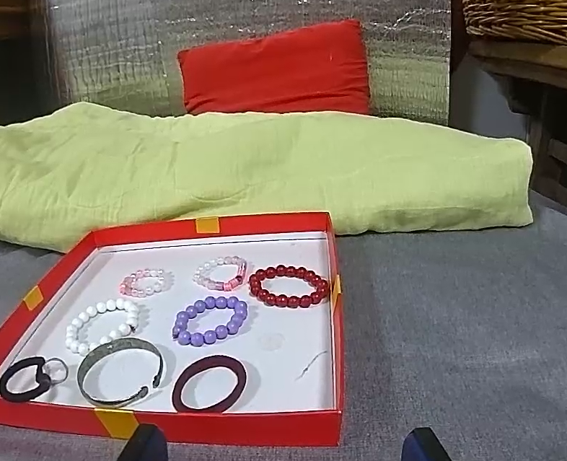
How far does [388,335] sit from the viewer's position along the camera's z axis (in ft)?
1.028

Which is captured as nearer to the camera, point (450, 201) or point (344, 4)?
point (450, 201)

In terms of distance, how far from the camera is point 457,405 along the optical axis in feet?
0.807

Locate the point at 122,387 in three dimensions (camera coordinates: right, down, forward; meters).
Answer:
(-0.108, 0.101, 0.268)

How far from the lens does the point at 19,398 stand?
0.718ft

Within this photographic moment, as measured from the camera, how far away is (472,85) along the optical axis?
0.988m

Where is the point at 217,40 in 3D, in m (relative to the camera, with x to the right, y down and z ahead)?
(-0.149, -0.448, 0.962)

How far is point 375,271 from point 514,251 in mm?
171

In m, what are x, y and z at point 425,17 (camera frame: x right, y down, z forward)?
(0.311, -0.492, 0.884)

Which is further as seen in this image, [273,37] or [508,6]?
[273,37]

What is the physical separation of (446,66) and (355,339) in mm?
829

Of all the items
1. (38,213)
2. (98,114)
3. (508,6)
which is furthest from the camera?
(98,114)

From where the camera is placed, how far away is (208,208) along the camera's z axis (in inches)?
18.95

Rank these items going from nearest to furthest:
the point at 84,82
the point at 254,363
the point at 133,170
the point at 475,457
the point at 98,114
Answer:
the point at 475,457 < the point at 254,363 < the point at 133,170 < the point at 98,114 < the point at 84,82

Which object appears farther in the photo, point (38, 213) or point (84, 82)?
point (84, 82)

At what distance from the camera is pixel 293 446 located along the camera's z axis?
0.733 ft

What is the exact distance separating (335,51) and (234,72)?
0.220 metres

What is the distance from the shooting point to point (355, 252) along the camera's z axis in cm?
43.4

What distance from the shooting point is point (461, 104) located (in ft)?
3.289

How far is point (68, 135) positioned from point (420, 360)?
0.612 metres

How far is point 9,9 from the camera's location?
2.791ft

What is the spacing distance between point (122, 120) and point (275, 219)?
41.7 cm
